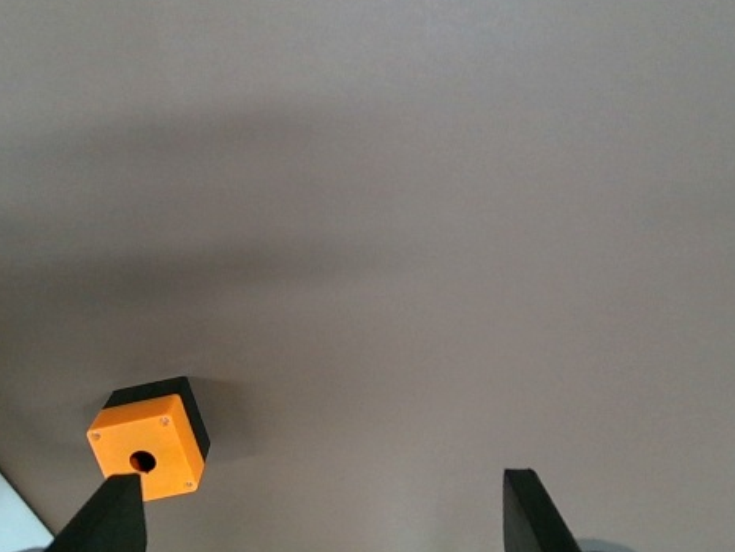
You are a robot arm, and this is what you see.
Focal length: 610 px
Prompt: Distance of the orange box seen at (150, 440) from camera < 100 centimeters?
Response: Yes

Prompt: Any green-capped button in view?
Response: No

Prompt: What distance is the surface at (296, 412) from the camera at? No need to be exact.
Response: 57 centimeters

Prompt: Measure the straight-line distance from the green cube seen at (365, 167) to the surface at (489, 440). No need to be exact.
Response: Not visible

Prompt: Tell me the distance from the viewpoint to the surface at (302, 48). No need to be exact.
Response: 46 centimeters

